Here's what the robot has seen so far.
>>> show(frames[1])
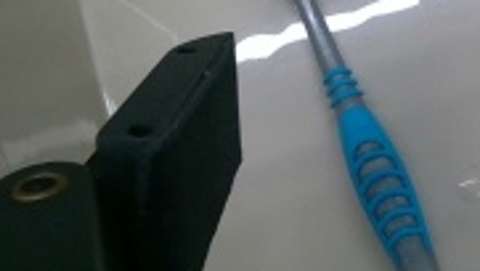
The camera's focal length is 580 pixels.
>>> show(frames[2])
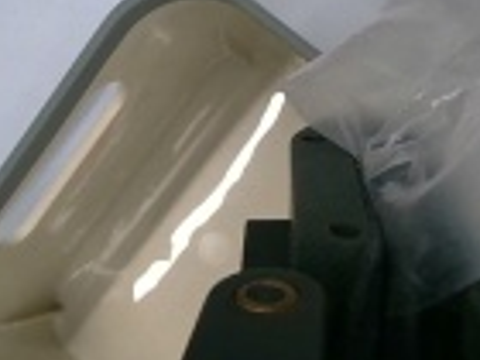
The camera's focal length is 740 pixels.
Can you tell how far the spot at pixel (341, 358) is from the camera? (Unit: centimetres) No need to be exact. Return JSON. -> {"estimate_cm": 8}
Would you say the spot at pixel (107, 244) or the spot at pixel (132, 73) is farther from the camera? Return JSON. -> {"estimate": "spot at pixel (107, 244)"}
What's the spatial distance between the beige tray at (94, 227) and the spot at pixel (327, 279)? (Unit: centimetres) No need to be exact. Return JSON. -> {"estimate_cm": 28}
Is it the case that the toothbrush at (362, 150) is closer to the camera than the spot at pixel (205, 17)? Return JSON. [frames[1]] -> {"estimate": true}
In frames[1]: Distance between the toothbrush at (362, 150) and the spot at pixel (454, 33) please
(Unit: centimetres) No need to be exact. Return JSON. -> {"estimate_cm": 4}
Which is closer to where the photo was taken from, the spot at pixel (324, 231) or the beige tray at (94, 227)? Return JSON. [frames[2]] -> {"estimate": "spot at pixel (324, 231)"}
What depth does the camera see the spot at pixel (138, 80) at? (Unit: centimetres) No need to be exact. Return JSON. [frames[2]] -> {"estimate_cm": 30}
